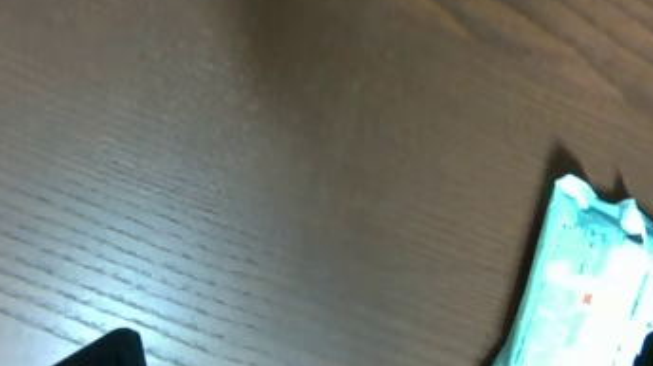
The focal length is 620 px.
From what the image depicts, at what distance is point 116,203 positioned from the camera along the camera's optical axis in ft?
0.853

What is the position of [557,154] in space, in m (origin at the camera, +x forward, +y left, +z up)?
(0.284, -0.110, 0.014)

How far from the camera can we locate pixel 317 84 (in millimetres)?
265

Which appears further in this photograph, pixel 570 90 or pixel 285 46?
pixel 570 90

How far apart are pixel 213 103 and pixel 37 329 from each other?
115 millimetres

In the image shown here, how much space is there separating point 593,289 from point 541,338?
32 mm

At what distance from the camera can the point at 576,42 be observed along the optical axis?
0.914 ft

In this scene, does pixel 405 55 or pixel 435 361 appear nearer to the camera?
pixel 405 55

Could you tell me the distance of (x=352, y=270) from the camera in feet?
0.910

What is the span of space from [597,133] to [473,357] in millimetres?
122

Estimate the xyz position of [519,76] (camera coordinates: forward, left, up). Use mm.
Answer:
(277, -89, 49)

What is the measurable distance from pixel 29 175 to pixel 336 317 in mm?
139

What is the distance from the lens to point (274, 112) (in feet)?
0.866

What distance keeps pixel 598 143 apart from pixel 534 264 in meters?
0.069

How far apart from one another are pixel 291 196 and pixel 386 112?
0.181ft

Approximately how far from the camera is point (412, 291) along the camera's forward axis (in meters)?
0.283

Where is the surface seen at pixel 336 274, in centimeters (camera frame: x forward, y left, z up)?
(27.7, -0.5, -4.0)

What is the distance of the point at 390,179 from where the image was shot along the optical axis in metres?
0.275

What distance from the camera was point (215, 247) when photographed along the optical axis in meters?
0.268

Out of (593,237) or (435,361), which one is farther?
(435,361)

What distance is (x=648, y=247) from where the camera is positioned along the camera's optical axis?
0.272 m
